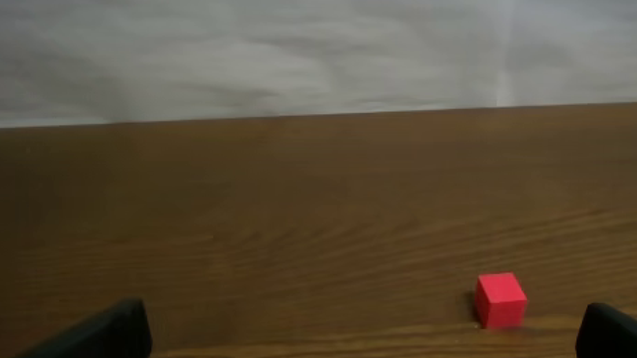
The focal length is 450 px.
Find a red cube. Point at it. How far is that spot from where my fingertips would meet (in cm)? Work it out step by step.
Where the fingertips would meet: pixel (358, 330), depth ≈ 9.6 cm
Red cube: pixel (500, 296), depth ≈ 30.2 cm
Forward = object depth - fingertip depth = 30.2 - 9.6 = 20.6 cm
Right of the fingertips ≈ 9.6 cm
Down from the fingertips ≈ 5.4 cm
Total distance = √(forward² + right² + down²) = √(20.6² + 9.6² + 5.4²) = 23.4 cm
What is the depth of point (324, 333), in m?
0.305
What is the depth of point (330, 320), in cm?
31.6
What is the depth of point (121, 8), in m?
0.547
